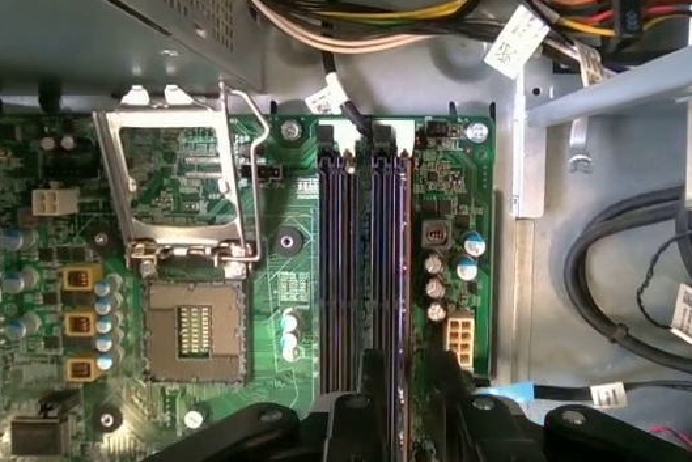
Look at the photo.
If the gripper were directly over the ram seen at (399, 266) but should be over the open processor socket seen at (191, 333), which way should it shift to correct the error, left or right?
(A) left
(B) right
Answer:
A
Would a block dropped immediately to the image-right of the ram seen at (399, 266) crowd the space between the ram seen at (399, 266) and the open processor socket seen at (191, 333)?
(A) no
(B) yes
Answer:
A
